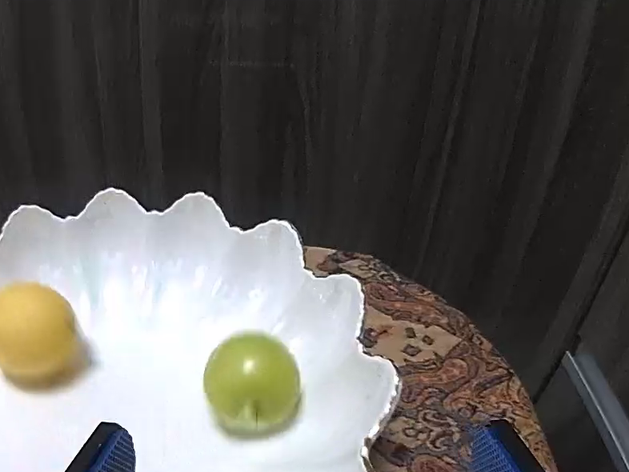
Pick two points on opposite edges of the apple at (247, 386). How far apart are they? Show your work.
Real size: about 4.7 cm
Edge pixels: (207, 401), (298, 368)
Size in the image = sqrt((298 - 207)^2 + (401 - 368)^2) = 97 px
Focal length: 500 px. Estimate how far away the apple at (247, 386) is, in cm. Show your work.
Depth = focal length * real size / size in the image = 500 * 4.7 / 97 = 24.2 cm
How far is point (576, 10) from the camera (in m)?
0.357
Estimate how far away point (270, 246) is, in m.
0.295
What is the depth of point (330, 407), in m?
0.236
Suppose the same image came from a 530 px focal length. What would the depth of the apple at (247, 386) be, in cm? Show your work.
Depth = focal length * real size / size in the image = 530 * 4.7 / 97 = 25.7 cm
